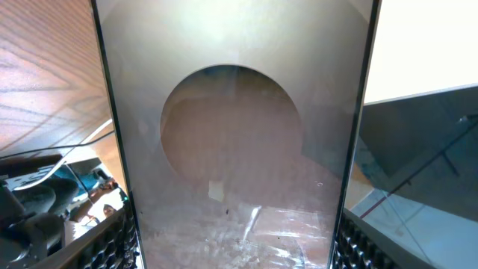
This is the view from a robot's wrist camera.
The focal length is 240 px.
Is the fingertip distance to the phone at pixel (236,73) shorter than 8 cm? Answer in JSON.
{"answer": true}

